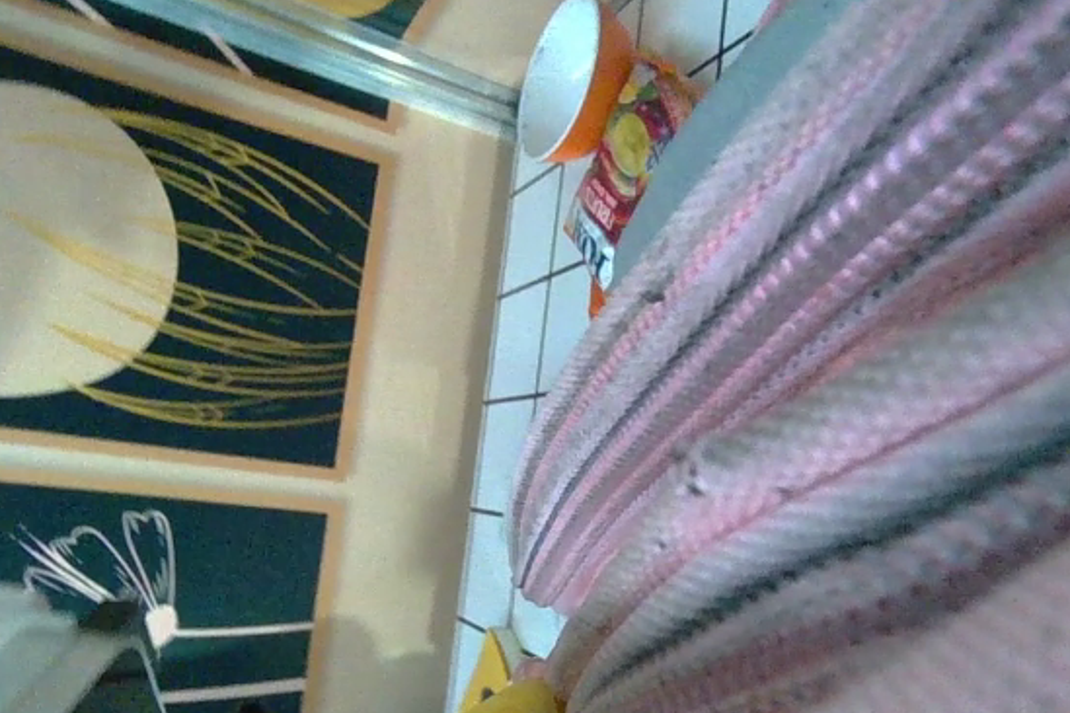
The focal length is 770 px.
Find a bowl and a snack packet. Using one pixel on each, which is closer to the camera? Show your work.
Bowl: at (556, 78), depth ≈ 57.5 cm
Snack packet: at (655, 98), depth ≈ 47.4 cm
Depths: 47.4 < 57.5
Closer: snack packet
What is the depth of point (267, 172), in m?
0.714
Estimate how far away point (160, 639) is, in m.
0.669
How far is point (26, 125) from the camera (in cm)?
62.0
